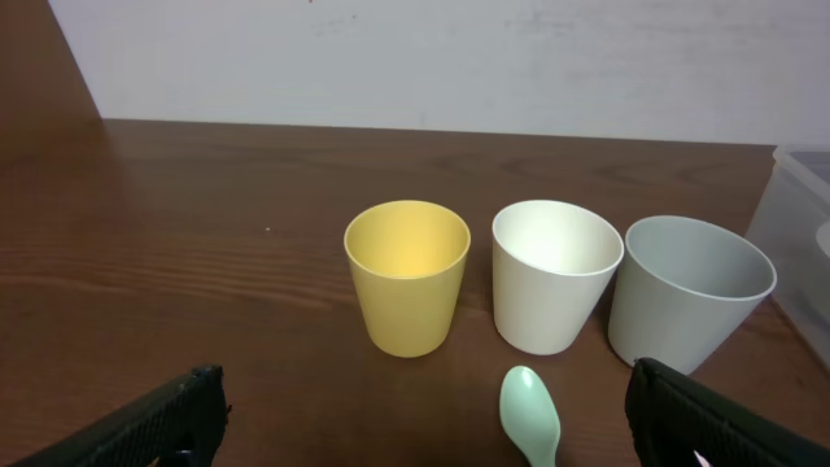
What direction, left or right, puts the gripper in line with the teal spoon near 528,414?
right
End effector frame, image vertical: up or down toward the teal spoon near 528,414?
down
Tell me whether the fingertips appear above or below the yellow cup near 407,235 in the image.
below
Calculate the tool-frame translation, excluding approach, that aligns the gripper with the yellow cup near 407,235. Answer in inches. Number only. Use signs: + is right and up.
[-0.3, -2.3]
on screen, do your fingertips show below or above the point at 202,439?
above
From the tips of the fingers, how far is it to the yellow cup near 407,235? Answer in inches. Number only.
7.9
